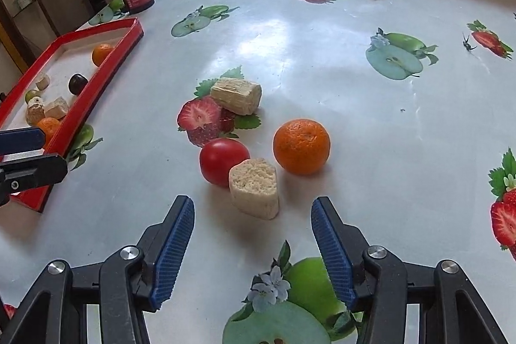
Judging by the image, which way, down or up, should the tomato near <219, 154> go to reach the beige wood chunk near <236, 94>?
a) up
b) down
a)

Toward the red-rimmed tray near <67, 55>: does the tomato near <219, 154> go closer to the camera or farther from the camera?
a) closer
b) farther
b)

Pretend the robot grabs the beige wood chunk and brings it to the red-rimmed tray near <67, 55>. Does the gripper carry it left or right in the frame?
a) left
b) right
a)

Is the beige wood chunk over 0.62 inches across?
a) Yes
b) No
a)

